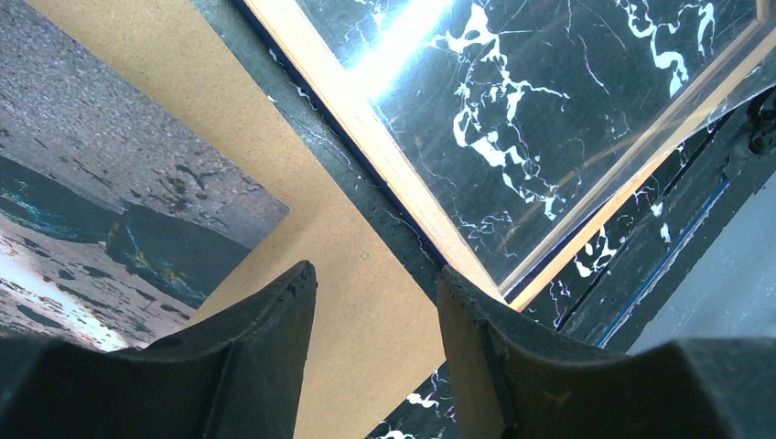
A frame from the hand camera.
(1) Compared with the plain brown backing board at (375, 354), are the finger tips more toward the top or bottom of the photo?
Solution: top
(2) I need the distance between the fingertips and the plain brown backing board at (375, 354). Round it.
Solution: 12 centimetres
